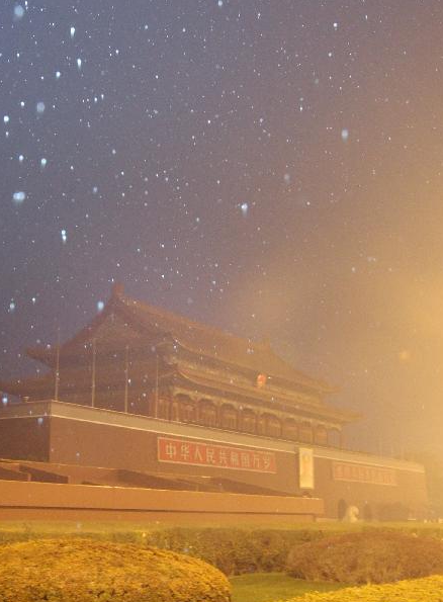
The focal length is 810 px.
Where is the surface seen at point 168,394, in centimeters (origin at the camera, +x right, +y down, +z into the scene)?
(-225, 396, 3439)

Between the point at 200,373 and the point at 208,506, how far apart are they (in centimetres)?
1180

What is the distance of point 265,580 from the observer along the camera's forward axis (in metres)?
13.6

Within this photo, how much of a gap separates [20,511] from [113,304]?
1902 centimetres

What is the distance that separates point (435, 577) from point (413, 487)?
43197mm

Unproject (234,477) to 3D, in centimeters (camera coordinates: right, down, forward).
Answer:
(51, 719, 3310)

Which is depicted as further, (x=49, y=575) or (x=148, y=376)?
(x=148, y=376)

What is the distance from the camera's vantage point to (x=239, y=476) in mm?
33505

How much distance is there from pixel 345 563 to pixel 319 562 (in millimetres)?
463

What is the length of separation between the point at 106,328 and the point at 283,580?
24.0 meters

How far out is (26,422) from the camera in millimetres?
25776

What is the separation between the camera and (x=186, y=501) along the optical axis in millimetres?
23336

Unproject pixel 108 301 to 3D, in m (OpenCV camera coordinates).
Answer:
(-5.10, 0.02, 36.79)

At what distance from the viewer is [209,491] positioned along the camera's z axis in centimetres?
2523

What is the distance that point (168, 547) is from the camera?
518 inches

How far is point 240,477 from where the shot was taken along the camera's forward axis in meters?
33.6

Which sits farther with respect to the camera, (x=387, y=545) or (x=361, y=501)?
(x=361, y=501)

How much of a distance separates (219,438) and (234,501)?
6.87 metres

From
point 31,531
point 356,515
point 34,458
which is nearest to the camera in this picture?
point 31,531

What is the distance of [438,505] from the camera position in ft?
218

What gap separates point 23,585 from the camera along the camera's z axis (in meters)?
7.53

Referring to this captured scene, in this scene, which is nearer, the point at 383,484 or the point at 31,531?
the point at 31,531

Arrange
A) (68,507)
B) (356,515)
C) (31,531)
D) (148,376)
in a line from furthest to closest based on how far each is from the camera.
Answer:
(356,515) > (148,376) > (68,507) > (31,531)
